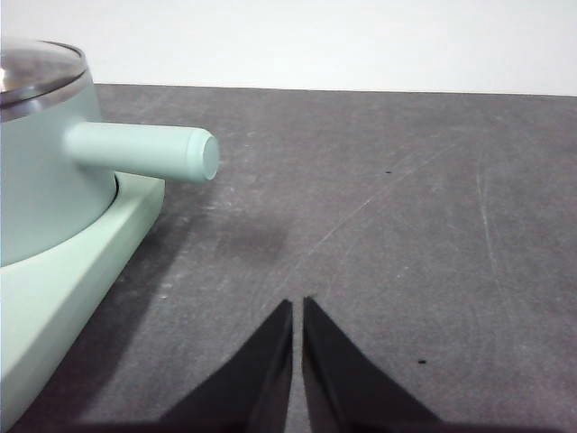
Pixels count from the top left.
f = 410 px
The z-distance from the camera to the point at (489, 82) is 25.6 in.
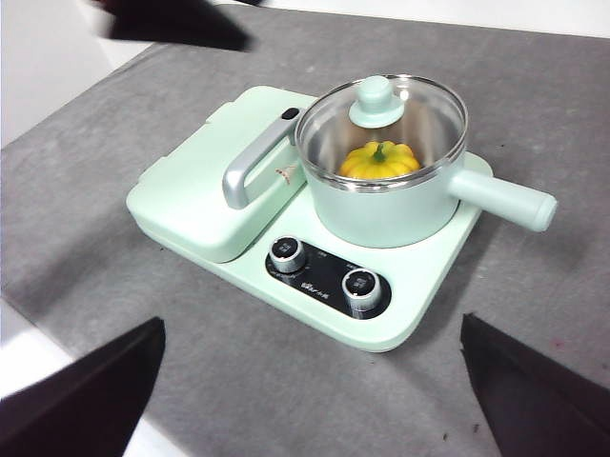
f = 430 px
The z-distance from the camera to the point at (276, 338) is 17.3 in.
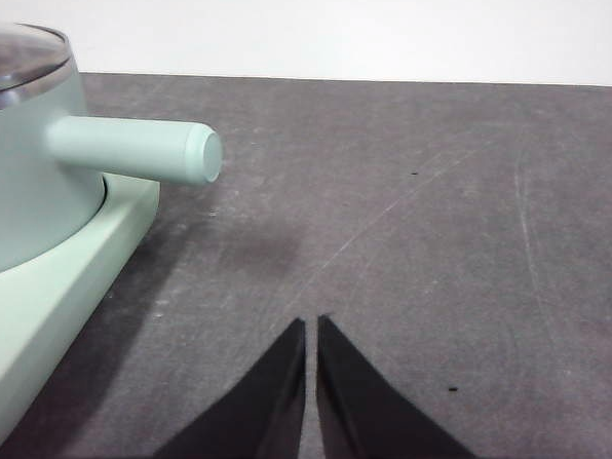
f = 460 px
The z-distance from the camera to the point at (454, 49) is 25.2 in.
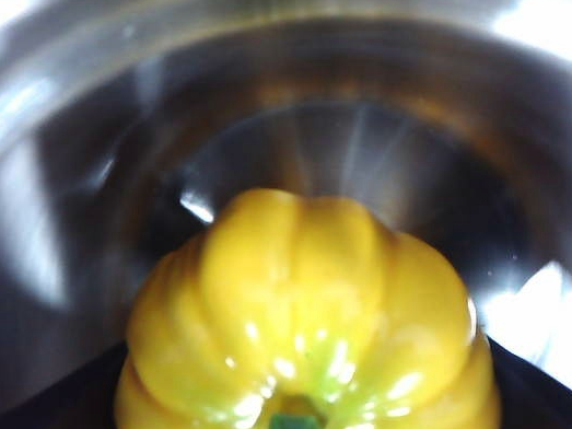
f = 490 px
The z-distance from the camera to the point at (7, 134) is 5.6 in.
